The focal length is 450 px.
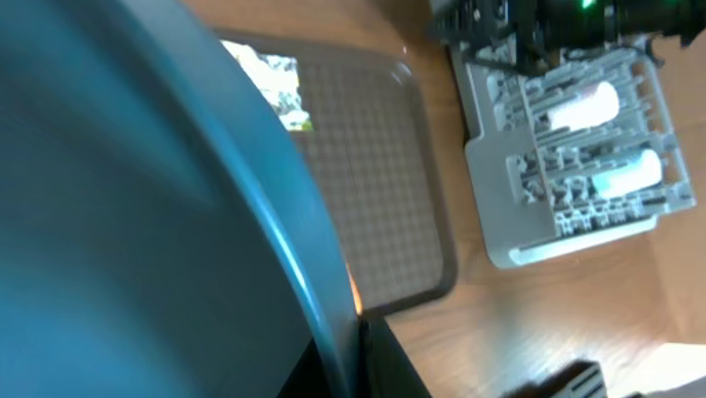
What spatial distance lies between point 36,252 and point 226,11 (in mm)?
362

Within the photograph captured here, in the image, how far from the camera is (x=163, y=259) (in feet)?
0.43

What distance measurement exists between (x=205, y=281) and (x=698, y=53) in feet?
3.26

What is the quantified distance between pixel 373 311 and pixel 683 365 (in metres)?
0.73

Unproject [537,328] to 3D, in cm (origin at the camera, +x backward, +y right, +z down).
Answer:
(-61.8, 25.2, 17.7)

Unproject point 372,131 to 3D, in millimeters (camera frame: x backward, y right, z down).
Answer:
(-516, 22, -78)

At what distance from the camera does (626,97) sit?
78.9cm

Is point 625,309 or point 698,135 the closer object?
point 625,309

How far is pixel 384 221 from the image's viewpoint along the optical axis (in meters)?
0.50

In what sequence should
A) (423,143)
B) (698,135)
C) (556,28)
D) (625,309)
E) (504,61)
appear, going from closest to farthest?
(556,28), (504,61), (423,143), (625,309), (698,135)

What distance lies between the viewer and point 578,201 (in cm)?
69.9

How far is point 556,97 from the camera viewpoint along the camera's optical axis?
697mm

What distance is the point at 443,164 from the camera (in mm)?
578

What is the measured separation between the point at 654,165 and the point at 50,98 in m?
0.80

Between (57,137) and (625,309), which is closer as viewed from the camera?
(57,137)

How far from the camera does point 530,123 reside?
540 mm

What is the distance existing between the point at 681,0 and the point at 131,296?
0.40 metres

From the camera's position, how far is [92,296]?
0.14 meters

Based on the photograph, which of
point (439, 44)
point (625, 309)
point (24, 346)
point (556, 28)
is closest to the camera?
point (24, 346)

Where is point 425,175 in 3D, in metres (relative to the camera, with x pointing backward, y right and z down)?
(-0.550, 0.089, -0.029)

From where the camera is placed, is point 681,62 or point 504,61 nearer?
point 504,61

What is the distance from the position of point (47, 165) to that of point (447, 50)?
1.936ft

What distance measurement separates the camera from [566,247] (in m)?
0.66
